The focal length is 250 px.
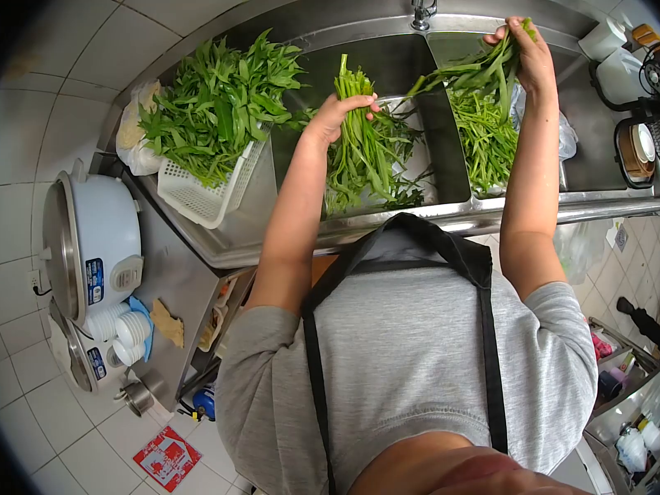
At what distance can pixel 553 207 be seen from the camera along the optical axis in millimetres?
246

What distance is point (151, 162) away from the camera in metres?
0.53

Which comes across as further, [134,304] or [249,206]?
[134,304]

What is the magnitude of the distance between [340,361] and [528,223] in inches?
11.53

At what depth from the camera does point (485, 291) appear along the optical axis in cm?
20.4

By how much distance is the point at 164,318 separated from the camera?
61.0cm

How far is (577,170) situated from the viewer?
21.29 inches

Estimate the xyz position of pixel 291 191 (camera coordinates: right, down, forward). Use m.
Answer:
(-0.058, -0.083, 0.368)

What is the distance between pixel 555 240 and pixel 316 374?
122.3 cm

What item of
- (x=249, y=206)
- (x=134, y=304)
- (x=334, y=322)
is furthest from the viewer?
(x=134, y=304)

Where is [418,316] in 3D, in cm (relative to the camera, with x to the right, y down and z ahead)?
(7.9, 6.2, 21.1)

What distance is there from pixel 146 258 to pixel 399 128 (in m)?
0.96

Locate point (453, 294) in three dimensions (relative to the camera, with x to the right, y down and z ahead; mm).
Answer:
(116, 44, 216)

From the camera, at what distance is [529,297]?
8.41 inches

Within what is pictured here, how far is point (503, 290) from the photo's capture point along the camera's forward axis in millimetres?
203

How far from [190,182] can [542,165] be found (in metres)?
0.76

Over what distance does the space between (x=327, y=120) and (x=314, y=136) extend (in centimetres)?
3.2

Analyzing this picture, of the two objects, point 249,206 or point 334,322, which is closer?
point 334,322

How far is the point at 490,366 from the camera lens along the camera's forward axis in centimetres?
15.7

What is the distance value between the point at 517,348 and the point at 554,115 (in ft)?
0.97

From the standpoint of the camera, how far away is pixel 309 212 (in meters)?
0.37

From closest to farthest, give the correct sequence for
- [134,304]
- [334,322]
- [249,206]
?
[334,322] < [249,206] < [134,304]
